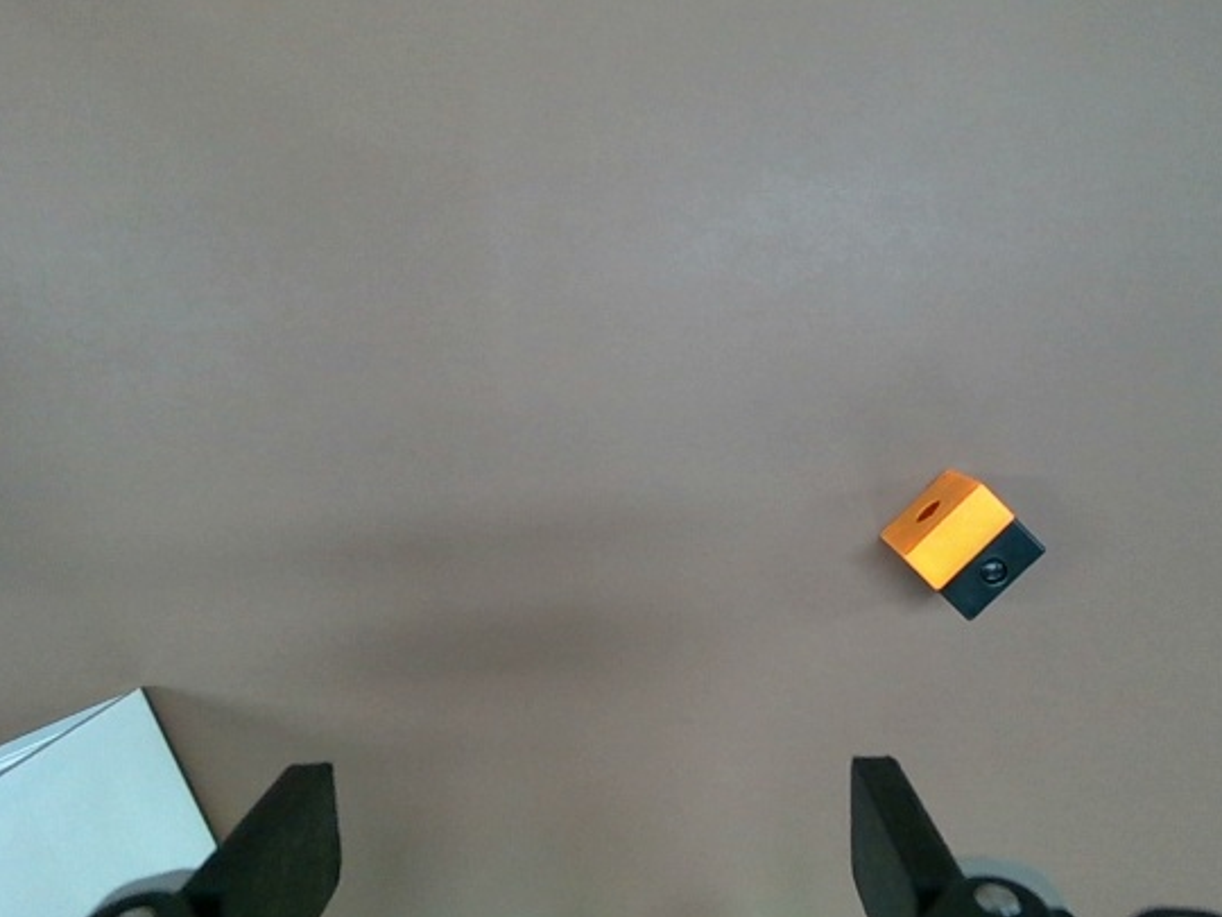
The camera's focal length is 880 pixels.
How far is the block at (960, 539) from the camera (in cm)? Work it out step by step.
True size ≈ 8.5 cm
Opposite edges: (919, 498), (1007, 586)
Size in the image = sqrt((1007 - 919)^2 + (586 - 498)^2) = 124 px
Depth = focal length * true size / size in the image = 880 * 8.5 / 124 = 60.3 cm
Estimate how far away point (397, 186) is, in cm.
63.5
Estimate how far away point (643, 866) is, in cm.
69.8
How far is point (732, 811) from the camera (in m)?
0.690
